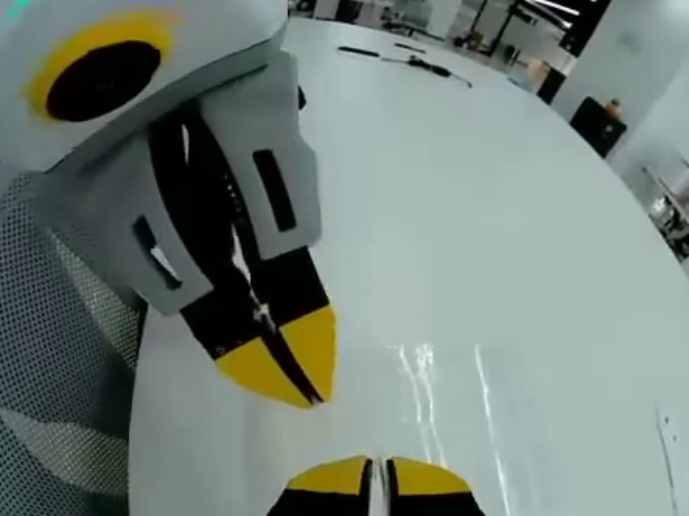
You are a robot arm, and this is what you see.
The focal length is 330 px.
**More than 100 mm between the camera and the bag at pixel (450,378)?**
Yep.

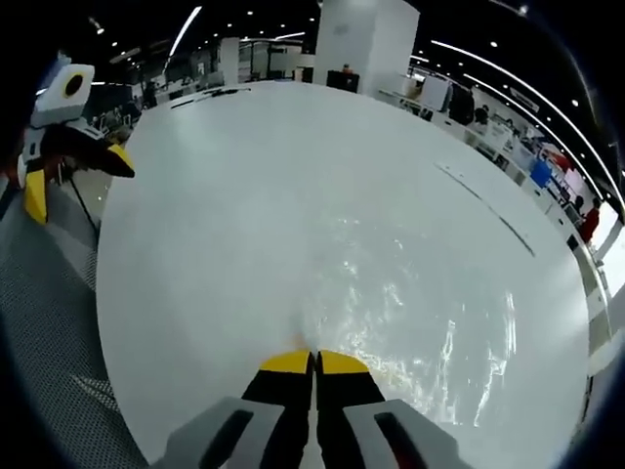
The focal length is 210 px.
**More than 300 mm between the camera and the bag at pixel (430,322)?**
Nope.

